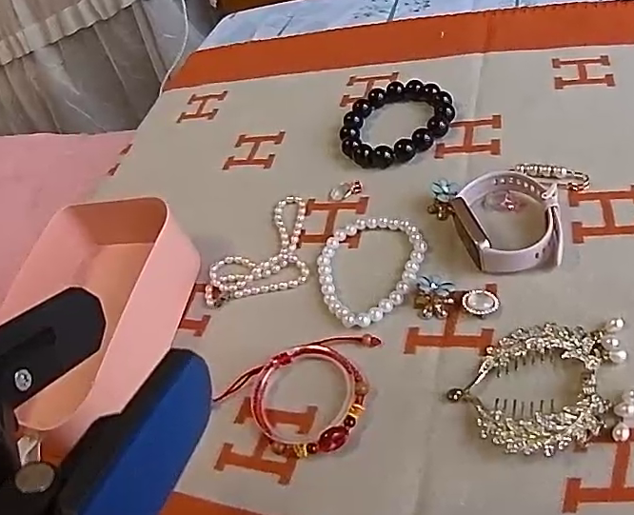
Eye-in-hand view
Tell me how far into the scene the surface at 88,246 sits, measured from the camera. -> 0.448 meters.
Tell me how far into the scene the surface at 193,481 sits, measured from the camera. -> 0.294 meters.
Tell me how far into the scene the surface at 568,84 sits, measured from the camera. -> 0.391 meters.
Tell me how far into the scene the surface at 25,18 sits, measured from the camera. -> 1.425 meters.
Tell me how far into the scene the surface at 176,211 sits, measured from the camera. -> 0.451 meters.
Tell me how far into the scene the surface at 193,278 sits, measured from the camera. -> 0.390 meters.
